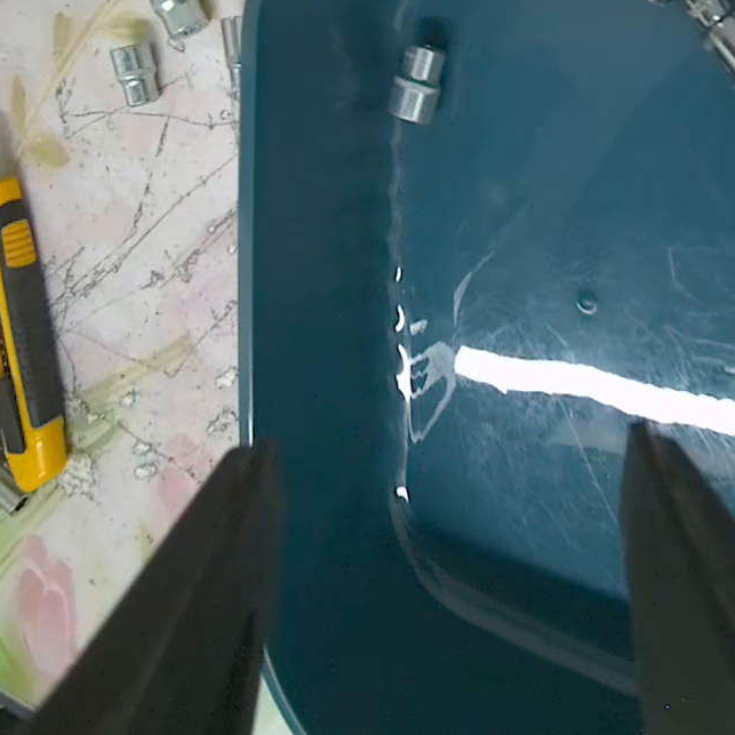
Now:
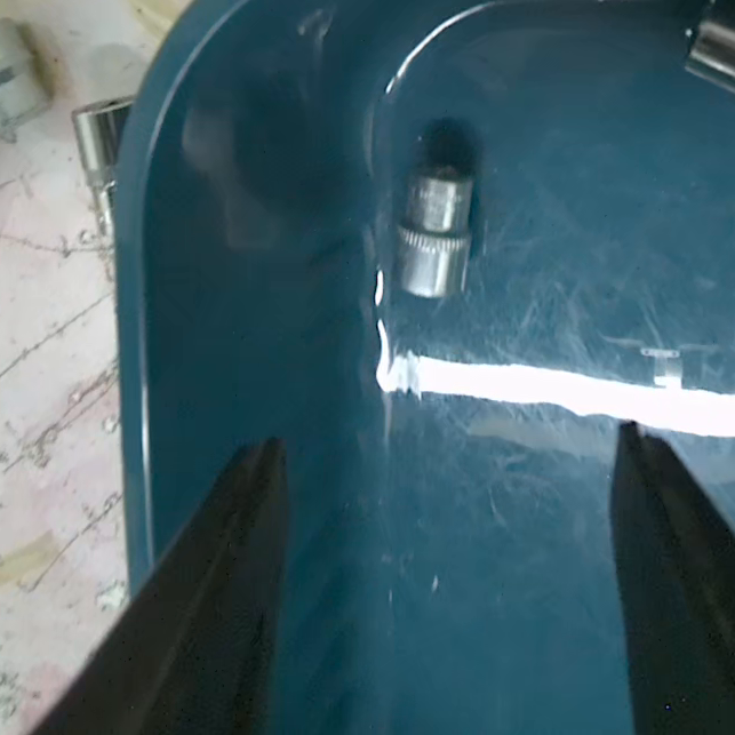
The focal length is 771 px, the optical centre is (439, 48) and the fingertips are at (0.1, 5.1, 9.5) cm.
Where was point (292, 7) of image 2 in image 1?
out of view
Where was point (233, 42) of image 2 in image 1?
out of view
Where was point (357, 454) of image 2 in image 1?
[383, 251]
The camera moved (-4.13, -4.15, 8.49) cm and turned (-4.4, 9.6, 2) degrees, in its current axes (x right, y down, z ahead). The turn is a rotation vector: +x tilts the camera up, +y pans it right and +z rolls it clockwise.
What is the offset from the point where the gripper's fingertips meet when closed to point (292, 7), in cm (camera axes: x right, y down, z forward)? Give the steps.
In image 1: out of view, so can't triangulate
Estimated depth ≈ 11.6 cm
Right of the camera = (x - centre x) × depth / focal length = (292 - 439) × 11.6 / 771 = -2.2 cm
Down from the camera = (y - centre y) × depth / focal length = (7 - 48) × 11.6 / 771 = -0.6 cm
From the fingertips = (right, down, depth) - fingertips = (-2.2, -0.6, 11.6) - (0.1, 5.1, 9.5) = (-2.3, -5.7, 2.1) cm
If I closed now, would that point be between the fingertips? no
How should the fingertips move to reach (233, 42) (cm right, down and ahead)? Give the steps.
In image 1: out of view, so can't triangulate
Estimated depth ≈ 11.2 cm
Right of the camera = (x - centre x) × depth / focal length = (233 - 439) × 11.2 / 771 = -3.0 cm
Down from the camera = (y - centre y) × depth / focal length = (42 - 48) × 11.2 / 771 = -0.1 cm
From the fingertips = (right, down, depth) - fingertips = (-3.0, -0.1, 11.2) - (0.1, 5.1, 9.5) = (-3.1, -5.2, 1.7) cm
If I closed now, would that point be between the fingertips? no
